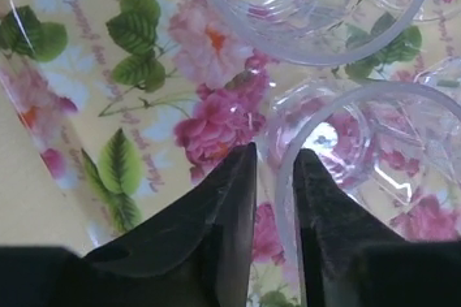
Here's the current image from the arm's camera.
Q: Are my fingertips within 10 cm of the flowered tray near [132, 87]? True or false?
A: True
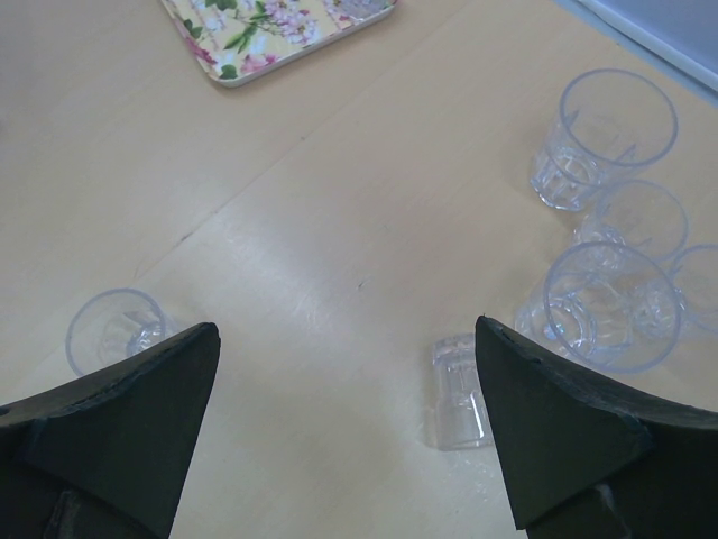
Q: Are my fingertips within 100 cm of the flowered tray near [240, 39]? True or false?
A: True
